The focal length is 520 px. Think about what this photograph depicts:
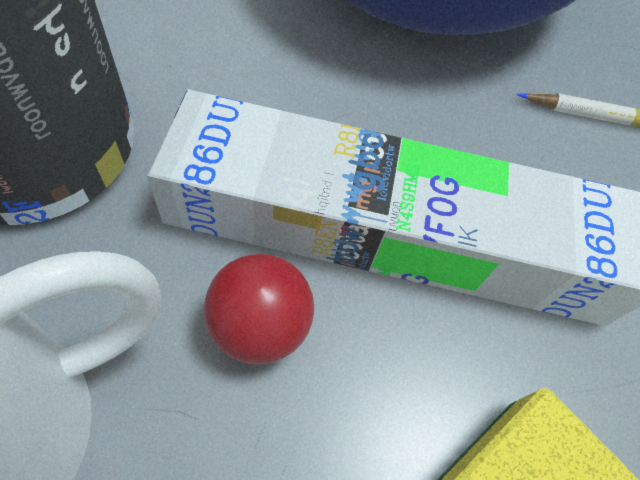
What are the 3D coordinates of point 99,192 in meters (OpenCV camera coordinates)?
(-0.094, -0.020, 0.221)

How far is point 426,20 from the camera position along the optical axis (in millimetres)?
248

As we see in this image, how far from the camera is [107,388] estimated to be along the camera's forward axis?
19.0 cm

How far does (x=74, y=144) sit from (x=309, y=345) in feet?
0.383

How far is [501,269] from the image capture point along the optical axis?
0.198 metres

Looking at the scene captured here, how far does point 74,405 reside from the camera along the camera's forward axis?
0.169 metres

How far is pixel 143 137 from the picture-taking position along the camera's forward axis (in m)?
0.245

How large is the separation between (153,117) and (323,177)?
103 millimetres

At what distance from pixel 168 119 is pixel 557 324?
0.200 metres

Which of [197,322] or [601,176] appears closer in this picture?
[197,322]

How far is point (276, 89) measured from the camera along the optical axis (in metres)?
0.268

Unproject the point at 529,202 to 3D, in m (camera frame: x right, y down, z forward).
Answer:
(0.082, -0.015, 0.203)

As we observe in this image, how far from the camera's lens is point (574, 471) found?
6.53 inches

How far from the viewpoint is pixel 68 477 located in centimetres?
17.1

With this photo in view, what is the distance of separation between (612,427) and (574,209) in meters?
0.086

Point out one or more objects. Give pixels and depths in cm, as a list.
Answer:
- box (400, 208): 19.6 cm

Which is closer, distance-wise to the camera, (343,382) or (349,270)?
(343,382)

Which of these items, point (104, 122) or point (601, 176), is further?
point (601, 176)
